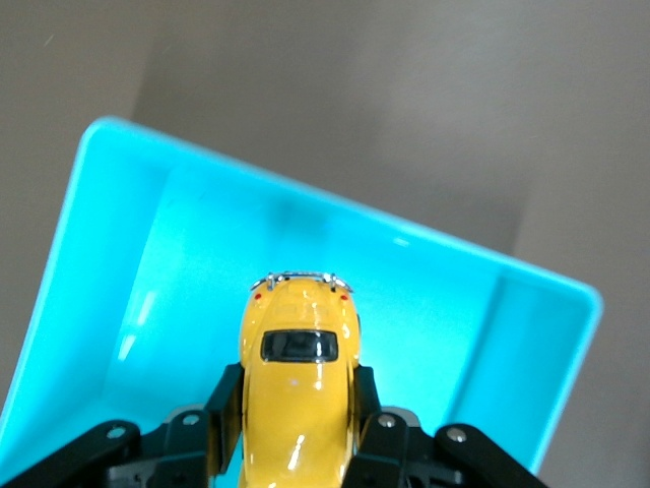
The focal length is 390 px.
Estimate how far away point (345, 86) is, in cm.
32.0
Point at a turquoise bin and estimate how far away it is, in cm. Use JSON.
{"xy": [477, 334], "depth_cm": 33.4}
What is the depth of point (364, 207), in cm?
32.7
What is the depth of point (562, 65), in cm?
31.8
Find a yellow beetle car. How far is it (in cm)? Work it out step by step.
Location: (299, 343)
Endpoints: (244, 379), (352, 379)
Apparent size = 352 − 244 = 108 px
True size ≈ 3.9 cm
Distance from the camera = focal length × true size ÷ apparent size = 390 × 3.9 ÷ 108 = 14.1 cm
